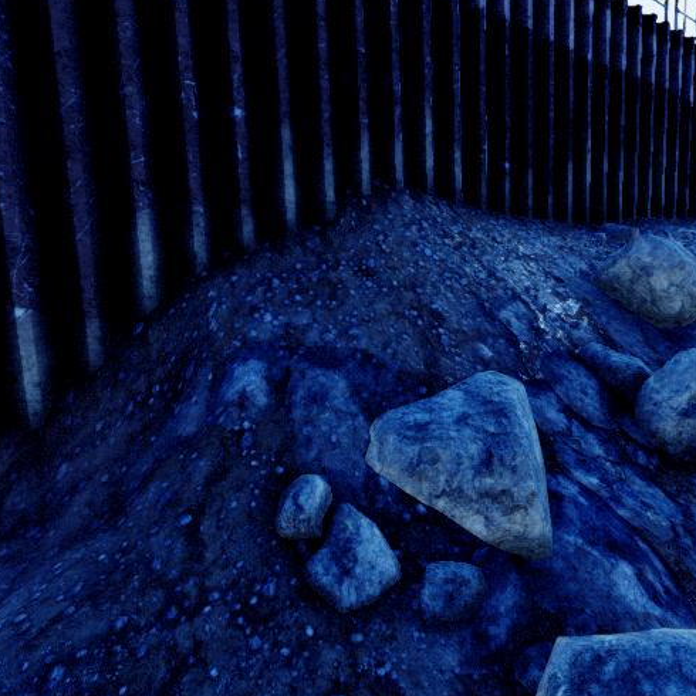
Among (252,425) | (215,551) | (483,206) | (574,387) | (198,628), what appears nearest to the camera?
(198,628)

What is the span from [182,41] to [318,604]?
5.09 metres

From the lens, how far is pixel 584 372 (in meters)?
4.19

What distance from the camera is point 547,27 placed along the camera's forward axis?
23.3 feet

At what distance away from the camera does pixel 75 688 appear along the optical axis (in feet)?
7.20

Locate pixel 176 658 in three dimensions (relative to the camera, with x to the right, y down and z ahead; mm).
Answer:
(-844, 1551, 2265)

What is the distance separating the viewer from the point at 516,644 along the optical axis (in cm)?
213

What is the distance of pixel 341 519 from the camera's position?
106 inches

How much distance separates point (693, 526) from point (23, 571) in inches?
179

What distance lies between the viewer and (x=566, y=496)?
9.24 ft

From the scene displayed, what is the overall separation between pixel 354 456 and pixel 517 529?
1.32m

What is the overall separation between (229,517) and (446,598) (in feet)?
4.68

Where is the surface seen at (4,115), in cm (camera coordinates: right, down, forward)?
(-281, -190, 407)

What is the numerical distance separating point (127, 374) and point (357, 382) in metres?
2.15

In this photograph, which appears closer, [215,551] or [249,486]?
[215,551]

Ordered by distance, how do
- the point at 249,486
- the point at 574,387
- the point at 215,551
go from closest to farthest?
1. the point at 215,551
2. the point at 249,486
3. the point at 574,387

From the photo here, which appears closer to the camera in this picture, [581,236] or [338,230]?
[338,230]

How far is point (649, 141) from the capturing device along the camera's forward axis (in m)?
8.57

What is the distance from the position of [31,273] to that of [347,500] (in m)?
3.42

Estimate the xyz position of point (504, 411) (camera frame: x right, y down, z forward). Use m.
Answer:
(0.92, 0.37, 2.56)

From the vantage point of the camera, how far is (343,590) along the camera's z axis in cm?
245

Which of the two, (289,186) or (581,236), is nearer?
(289,186)

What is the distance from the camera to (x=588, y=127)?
766 cm
